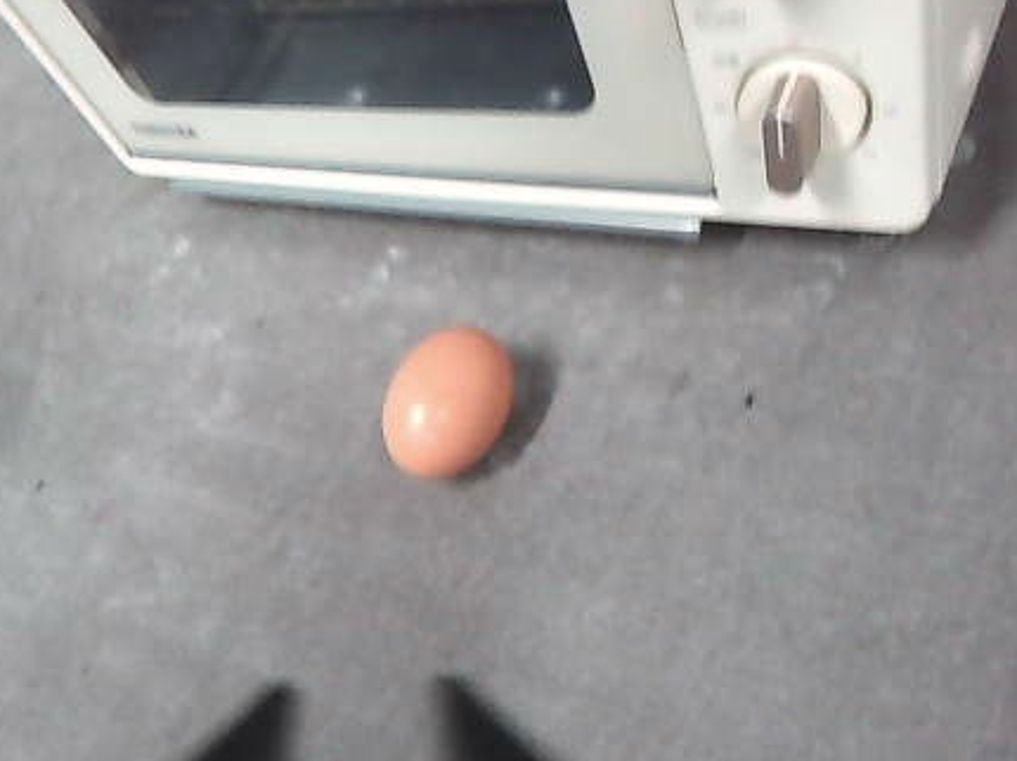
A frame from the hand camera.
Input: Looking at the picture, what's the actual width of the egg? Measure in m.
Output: 0.045
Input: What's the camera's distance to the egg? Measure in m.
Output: 0.363
